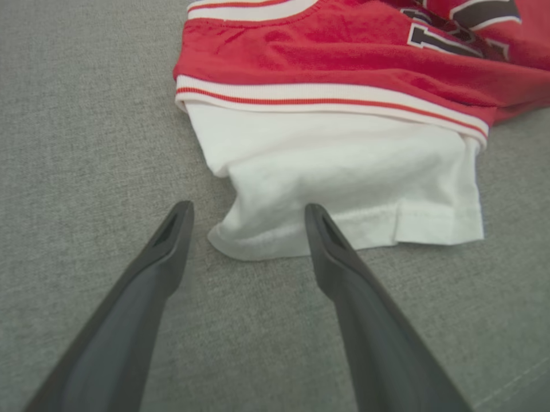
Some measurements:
Question: distance camera pixel <239, 119>
(Unit: millimeters)
Answer: Depth: 132 mm.

Question: For this photo, is pixel <12, 67> or pixel <373, 334> closer to the camera?
Answer: Looks like pixel <373, 334>.

Question: In this picture, how far from the camera is pixel <36, 249> in millimeters?
Answer: Estimated at 96 mm.

Question: Find the distance between pixel <67, 176> and the camera. (Unit: millimeters)
Answer: Close to 111 mm.

Question: does pixel <248, 297> sit further than 55 mm away from the lens
Reply YES or NO.
Answer: YES

Question: Could you check if pixel <502, 373> is closer to the camera than 200 mm? Reply YES or NO.
Answer: YES

